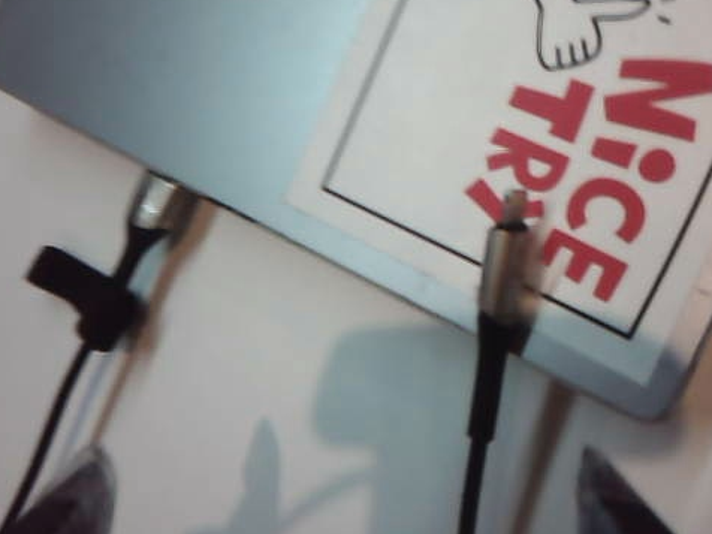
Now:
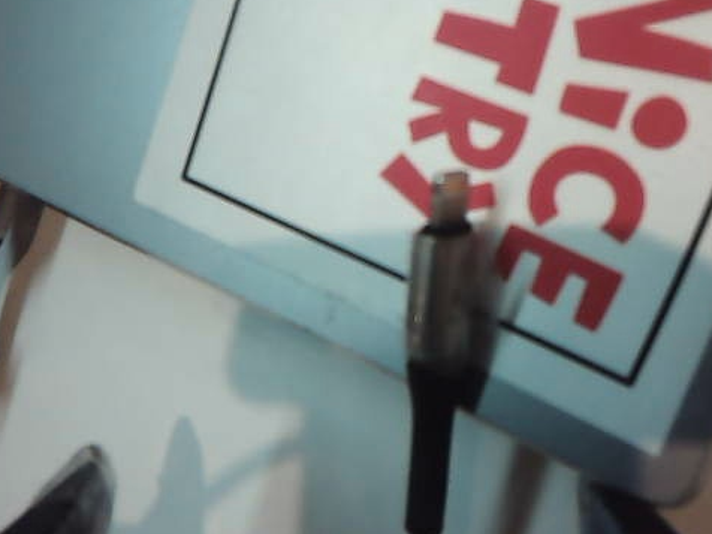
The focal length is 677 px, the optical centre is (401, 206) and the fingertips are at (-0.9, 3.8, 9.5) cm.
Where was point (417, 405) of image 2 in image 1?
[482, 345]
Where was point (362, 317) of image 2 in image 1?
[446, 290]
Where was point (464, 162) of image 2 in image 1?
[524, 185]
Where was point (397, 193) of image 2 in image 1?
[475, 205]
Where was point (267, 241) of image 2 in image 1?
[380, 235]
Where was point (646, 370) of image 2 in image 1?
[640, 328]
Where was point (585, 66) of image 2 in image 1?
[610, 126]
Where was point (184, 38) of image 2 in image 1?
[331, 94]
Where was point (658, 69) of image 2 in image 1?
[658, 131]
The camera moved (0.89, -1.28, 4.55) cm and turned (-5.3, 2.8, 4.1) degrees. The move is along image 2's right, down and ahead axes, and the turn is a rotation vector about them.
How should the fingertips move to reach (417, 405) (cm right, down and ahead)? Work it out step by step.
Same point in image 1: (482, 345)
Lens distortion: small
Corrected for the turn = (482, 345) rotated by (5.3, -2.8, -4.1) degrees = (455, 275)
Parallax in y = 275 − 405 = -130 px
Pixels from centre = 275 − 206 = 69 px
Depth = (focal length × move down − pixels from centre × move ahead) ÷ parallax = (677 × (-1.28) − 69 × 4.55) ÷ (-130) = (-866.56 − 313.95) ÷ (-130) = -1180.51 ÷ (-130) = 9.1 cm
Right of the camera = (x − centre x) × depth ÷ focal length = (417 − 401) × 9.1 ÷ 677 = 0.2 cm
Down from the camera = (y − centre y) × depth ÷ focal length = (405 − 206) × 9.1 ÷ 677 = 2.7 cm
Offset = (right, down, depth) − fingertips = (0.2, 2.7, 9.1) − (-0.9, 3.8, 9.5) = (1.1, -1.1, -0.4) cm
Is that point where the fingertips would close? maybe
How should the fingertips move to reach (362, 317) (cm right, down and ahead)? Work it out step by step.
Same point in image 1: (446, 290)
Lens distortion: small
Corrected for the turn = (446, 290) rotated by (5.3, -2.8, -4.1) degrees = (416, 225)
Parallax in y = 225 − 317 = -92 px
Pixels from centre = 225 − 206 = 19 px
Depth = (focal length × move down − pixels from centre × move ahead) ÷ parallax = (677 × (-1.28) − 19 × 4.55) ÷ (-92) = (-866.56 − 86.45) ÷ (-92) = -953.01 ÷ (-92) = 10.4 cm
Right of the camera = (x − centre x) × depth ÷ focal length = (362 − 401) × 10.4 ÷ 677 = -0.6 cm
Down from the camera = (y − centre y) × depth ÷ focal length = (317 − 206) × 10.4 ÷ 677 = 1.7 cm
Offset = (right, down, depth) − fingertips = (-0.6, 1.7, 10.4) − (-0.9, 3.8, 9.5) = (0.3, -2.1, 0.9) cm
Is that point where the fingertips would close? no
